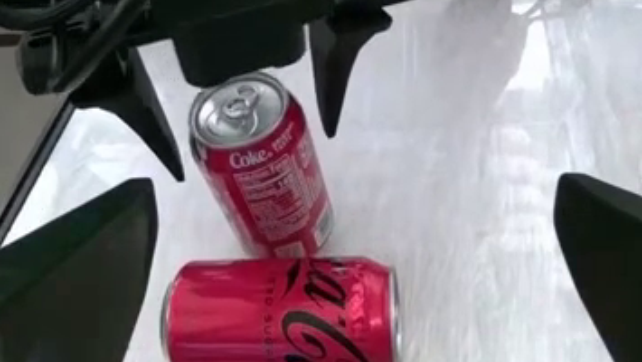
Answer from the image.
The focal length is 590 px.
wrist view, how much up or down to line the jaws with the red can at pixel (x=272, y=321) (cm)?
=> down: 14.5 centimetres
Along the approach direction, how far is the red can at pixel (x=272, y=321) past the fingertips (cm)?
=> 14.5 centimetres
How far sideways must you move the gripper to be aligned with the red can at pixel (x=272, y=321) (cm)?
=> left: 2.4 centimetres
